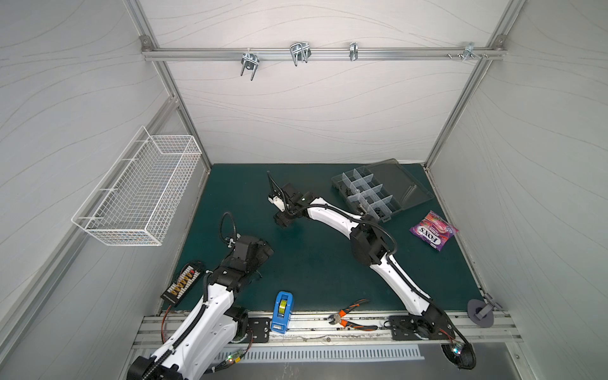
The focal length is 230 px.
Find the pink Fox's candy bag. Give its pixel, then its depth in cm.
(435, 231), 96.6 cm
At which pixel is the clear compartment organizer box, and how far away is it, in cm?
(384, 186), 110.8 cm
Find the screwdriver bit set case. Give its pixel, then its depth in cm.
(191, 271), 86.1 cm
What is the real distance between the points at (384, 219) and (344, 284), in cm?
32.1
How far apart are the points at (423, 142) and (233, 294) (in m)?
1.093
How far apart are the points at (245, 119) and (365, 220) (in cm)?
72.0
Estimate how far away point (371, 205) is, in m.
1.026
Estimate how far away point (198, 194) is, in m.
1.183
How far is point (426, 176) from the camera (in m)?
1.224
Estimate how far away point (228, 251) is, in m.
0.659
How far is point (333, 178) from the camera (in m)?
1.133
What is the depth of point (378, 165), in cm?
123.7
